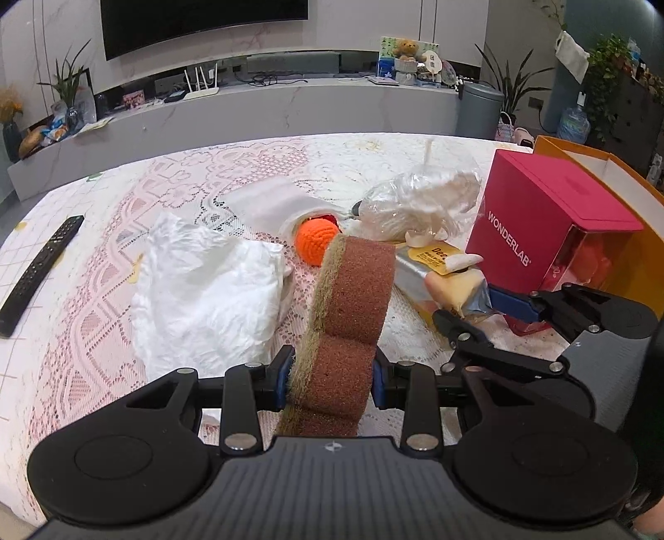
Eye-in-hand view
Operator: what's the real distance the surface at 474,435 to the crumpled white bag seen at 207,290
Robot: ~17.1 centimeters
Operator: Check which of the surface at 157,151 and the surface at 495,184 is farther from the camera.
Robot: the surface at 157,151
Operator: Give a pixel on the brown sponge, and its distance along the optical axis in centimeters.
Robot: 351,327, 12.0 centimeters
Operator: Work out how far the surface at 436,90 is from the camera's viewpoint.
Robot: ~145.8 centimeters
